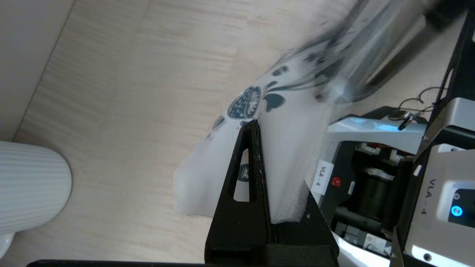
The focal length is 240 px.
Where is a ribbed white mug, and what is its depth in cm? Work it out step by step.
Pixel: (35, 172)
Endpoints: (35, 145), (35, 226)
Size in the image = 226 - 145 = 81 px
Real size ≈ 8.6 cm
Depth = focal length × real size / size in the image = 240 × 8.6 / 81 = 25.5 cm
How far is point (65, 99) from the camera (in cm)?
29.4
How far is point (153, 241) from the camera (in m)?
0.261
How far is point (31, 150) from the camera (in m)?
0.244
